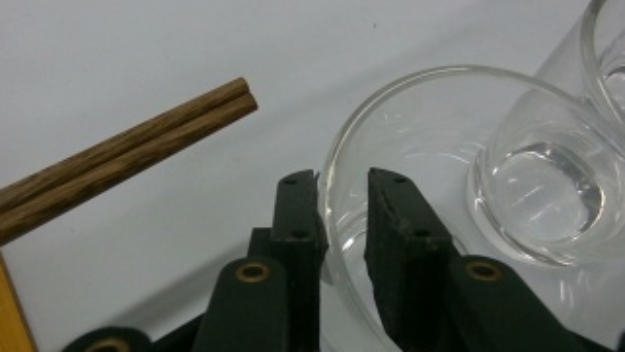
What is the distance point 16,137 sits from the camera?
17.2cm

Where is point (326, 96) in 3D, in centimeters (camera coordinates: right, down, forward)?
(0.6, -3.7, 19.4)

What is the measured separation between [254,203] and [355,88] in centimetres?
7.3

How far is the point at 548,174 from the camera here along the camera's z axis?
178 millimetres

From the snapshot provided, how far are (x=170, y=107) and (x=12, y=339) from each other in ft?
0.339

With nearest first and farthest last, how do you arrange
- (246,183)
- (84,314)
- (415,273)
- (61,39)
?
(415,273) → (84,314) → (246,183) → (61,39)

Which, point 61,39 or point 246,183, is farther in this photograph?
point 61,39

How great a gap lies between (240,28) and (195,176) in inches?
3.20

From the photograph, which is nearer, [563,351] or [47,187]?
[563,351]

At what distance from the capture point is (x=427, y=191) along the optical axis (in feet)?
0.583

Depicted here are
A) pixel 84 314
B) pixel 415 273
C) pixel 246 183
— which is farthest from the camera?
pixel 246 183

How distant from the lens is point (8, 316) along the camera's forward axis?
14.1 centimetres

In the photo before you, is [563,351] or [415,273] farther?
[415,273]

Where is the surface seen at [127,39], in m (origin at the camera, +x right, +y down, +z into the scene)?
(-0.088, -0.065, 0.198)

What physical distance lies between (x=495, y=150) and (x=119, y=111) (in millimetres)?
161

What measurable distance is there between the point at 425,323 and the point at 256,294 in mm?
34

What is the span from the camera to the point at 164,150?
9.4cm

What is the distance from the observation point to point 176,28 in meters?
0.203

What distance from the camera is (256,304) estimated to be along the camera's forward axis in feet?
0.203

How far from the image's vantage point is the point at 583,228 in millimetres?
170

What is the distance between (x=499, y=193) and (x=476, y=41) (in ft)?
0.283

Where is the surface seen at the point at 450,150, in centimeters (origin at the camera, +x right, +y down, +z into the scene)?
(6.0, -1.1, 18.3)

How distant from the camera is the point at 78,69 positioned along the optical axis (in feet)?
0.620
